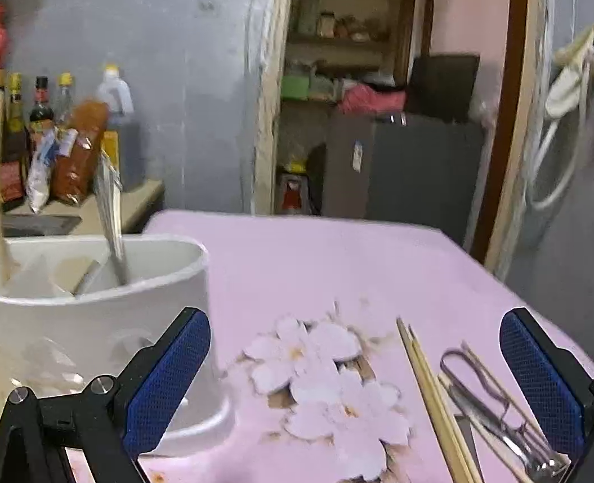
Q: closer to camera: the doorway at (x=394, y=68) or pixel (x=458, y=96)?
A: Pixel (x=458, y=96)
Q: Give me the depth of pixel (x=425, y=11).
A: Approximately 153.5cm
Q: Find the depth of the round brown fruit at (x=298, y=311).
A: Round brown fruit not found
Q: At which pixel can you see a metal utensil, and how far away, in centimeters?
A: (x=111, y=220), 18.8cm
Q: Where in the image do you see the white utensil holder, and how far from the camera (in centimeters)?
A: (x=85, y=311), 13.4cm
